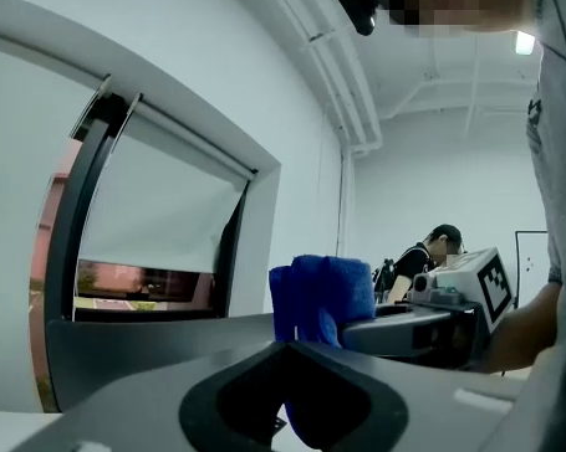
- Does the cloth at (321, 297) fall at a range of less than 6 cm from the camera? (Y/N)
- N.
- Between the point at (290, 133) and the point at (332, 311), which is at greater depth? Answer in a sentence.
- The point at (290, 133) is farther.
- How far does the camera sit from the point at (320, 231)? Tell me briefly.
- Somewhere near 143.7 cm.
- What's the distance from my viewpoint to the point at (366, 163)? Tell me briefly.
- 212.4 cm from the camera.
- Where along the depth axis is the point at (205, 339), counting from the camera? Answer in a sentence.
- The camera is 49.5 cm from the point at (205, 339).
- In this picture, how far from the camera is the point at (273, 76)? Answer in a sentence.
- It's about 101.1 cm away.
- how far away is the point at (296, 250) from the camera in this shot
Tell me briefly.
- 111.5 cm.
